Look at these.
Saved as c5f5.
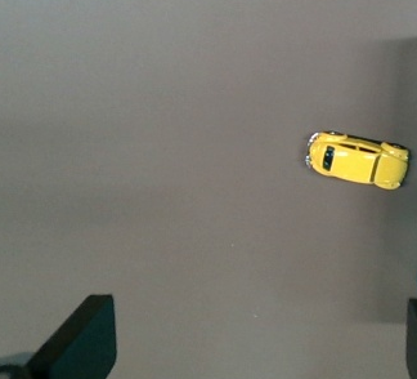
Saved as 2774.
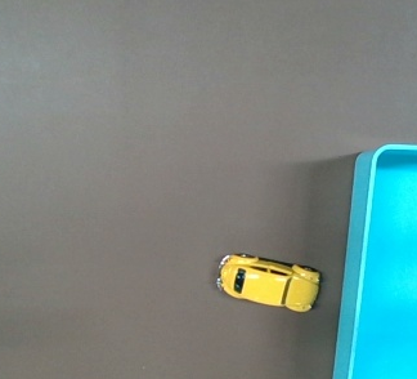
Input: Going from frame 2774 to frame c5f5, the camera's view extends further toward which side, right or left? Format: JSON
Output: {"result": "left"}
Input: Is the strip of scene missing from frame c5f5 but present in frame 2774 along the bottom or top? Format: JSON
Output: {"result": "top"}
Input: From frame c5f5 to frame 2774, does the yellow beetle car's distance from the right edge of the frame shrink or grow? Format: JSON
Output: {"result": "grow"}
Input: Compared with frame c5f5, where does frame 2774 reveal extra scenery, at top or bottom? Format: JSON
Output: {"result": "top"}
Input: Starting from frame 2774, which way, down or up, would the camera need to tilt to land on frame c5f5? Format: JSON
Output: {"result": "down"}
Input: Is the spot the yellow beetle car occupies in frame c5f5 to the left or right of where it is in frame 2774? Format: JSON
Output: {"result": "right"}
